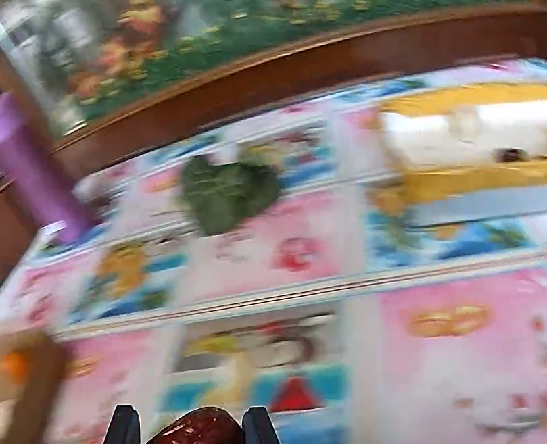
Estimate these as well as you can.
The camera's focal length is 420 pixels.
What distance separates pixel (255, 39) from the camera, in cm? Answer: 122.4 cm
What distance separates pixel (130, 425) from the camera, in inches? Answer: 3.8 in
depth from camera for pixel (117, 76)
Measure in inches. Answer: 50.3 in
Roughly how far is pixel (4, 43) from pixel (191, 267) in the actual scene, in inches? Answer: 55.7 in
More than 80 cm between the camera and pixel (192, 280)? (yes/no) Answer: No
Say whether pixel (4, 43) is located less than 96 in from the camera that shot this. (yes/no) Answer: Yes
